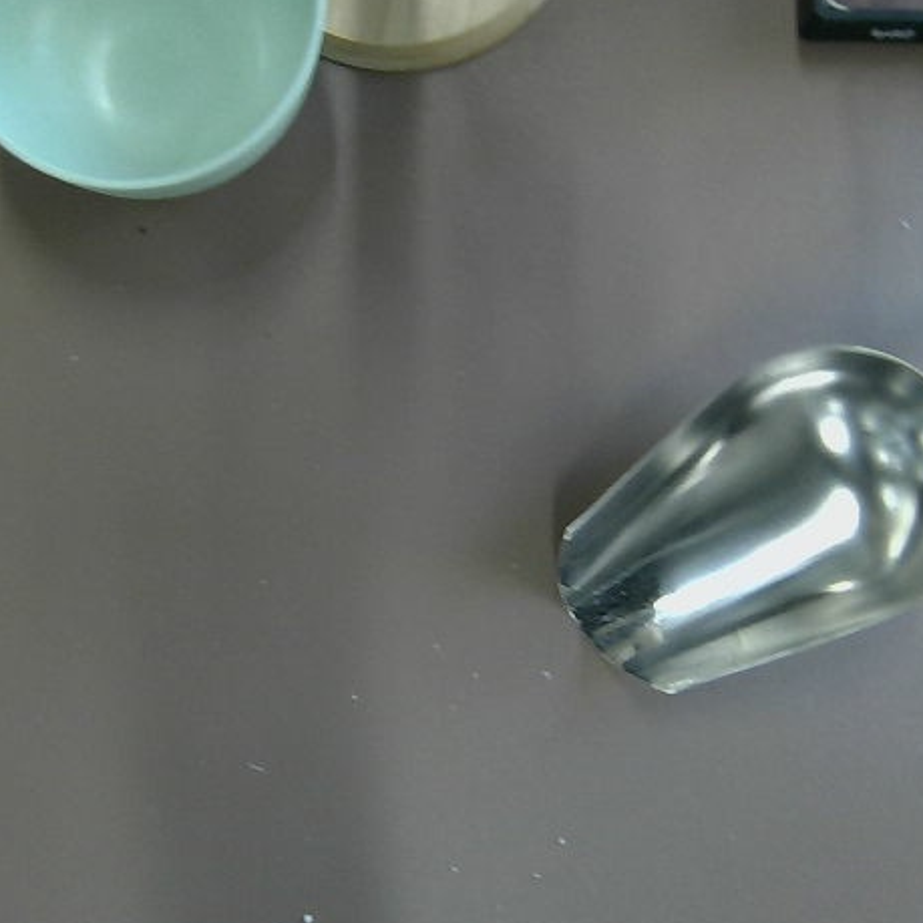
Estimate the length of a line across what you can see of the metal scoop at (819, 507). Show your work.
True span ≈ 10.2 cm
Edges: (765, 362), (864, 626)
Apparent span = √((864 − 765)² + (626 − 362)²) = 282 px
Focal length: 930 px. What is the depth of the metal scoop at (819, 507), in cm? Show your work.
Depth = focal length × true span ÷ apparent span = 930 × 10.2 ÷ 282 = 33.6 cm
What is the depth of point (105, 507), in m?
0.367
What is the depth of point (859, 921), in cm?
35.2
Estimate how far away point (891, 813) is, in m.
0.353
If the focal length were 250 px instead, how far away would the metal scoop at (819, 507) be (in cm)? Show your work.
Depth = focal length × true span ÷ apparent span = 250 × 10.2 ÷ 282 = 9.0 cm
